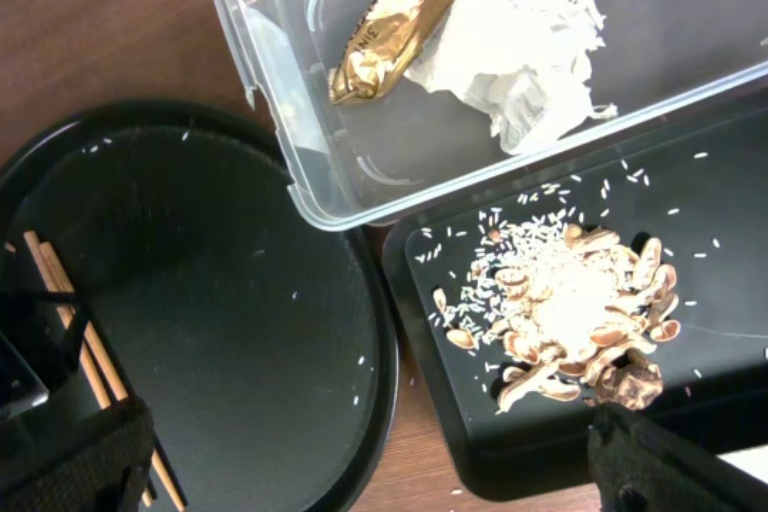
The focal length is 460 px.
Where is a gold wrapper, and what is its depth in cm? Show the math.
Position in the image: (398, 22)
Opposite edges: (357, 28), (410, 63)
Size in pixels = sqrt((410 - 357)^2 + (63 - 28)^2) = 64 px
Actual size: about 3.8 cm
Depth = focal length * actual size / size in pixels = 460 * 3.8 / 64 = 27.3 cm
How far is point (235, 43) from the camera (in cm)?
23.2
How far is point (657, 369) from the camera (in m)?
0.28
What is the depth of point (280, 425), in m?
0.35
